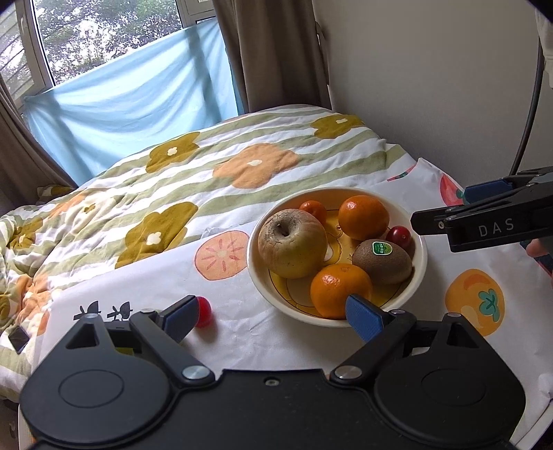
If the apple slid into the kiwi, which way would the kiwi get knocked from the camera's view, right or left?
right
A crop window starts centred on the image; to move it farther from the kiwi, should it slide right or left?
left
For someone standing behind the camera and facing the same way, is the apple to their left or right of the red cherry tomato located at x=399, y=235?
left
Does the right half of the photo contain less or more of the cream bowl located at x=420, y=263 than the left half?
more
